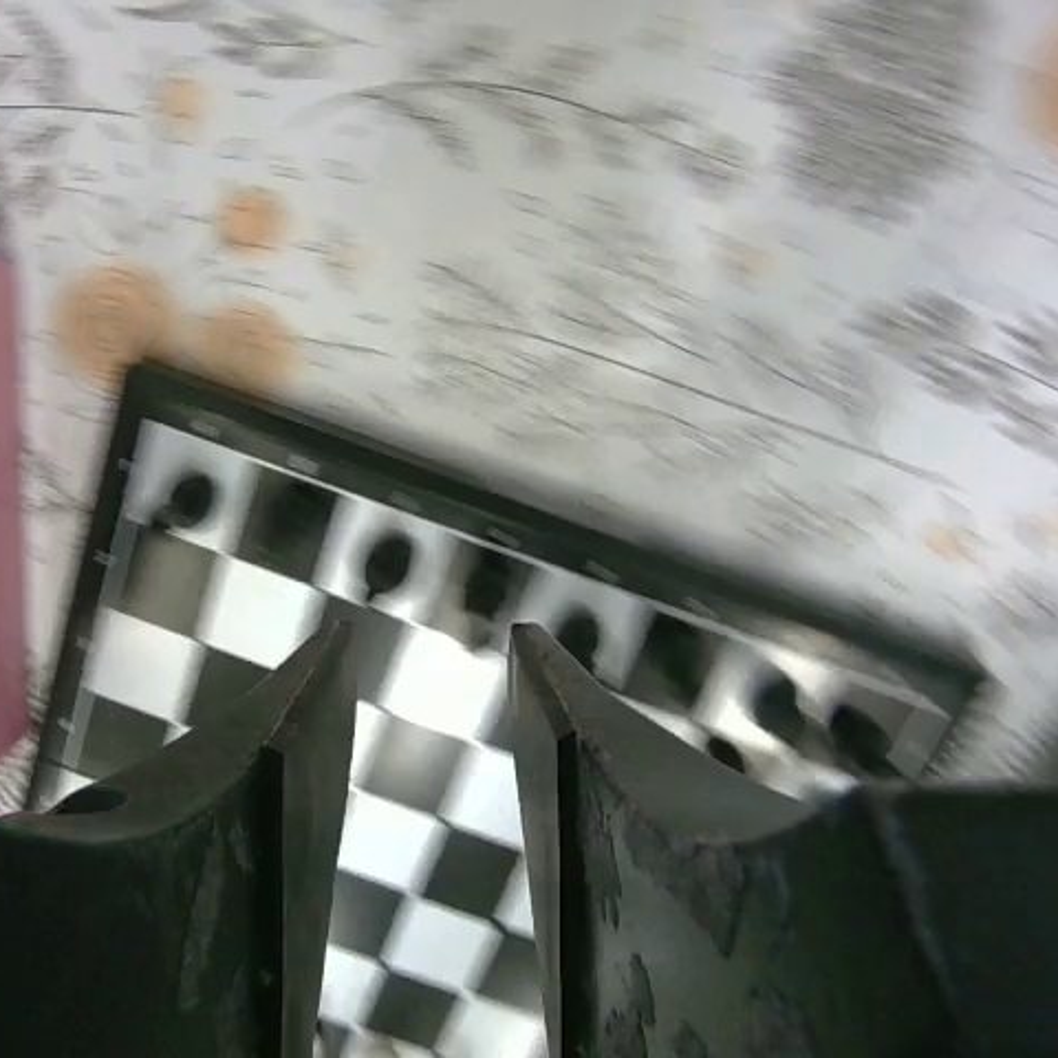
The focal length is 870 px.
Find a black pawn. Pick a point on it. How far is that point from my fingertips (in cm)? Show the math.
Where the fingertips would meet: pixel (426, 651), depth ≈ 14.9 cm
Black pawn: pixel (391, 556), depth ≈ 26.0 cm
Ahead = object depth - fingertip depth = 26.0 - 14.9 = 11.1 cm
Right of the fingertips ≈ -1.2 cm
Down from the fingertips ≈ -1.4 cm
Straight-line distance = √(ahead² + right² + down²) = √(11.1² + (-1.2)² + (-1.4)²) = 11.3 cm
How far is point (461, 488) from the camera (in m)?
0.257
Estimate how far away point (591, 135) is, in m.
0.242
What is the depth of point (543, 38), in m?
0.236
